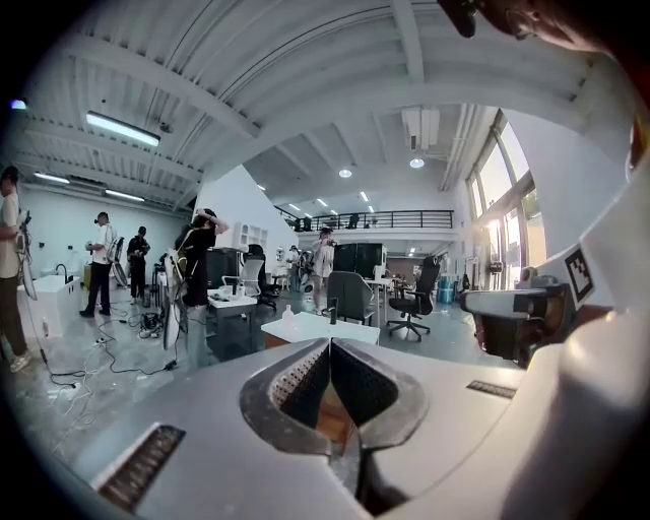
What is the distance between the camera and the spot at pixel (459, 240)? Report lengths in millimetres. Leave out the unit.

4443

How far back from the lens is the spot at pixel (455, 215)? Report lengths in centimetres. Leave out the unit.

473.5

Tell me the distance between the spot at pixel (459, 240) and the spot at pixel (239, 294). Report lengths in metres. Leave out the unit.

6.483

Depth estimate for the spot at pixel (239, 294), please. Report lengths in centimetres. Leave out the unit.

144.0

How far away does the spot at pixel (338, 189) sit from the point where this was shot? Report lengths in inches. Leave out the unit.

274.8

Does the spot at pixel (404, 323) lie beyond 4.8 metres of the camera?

no

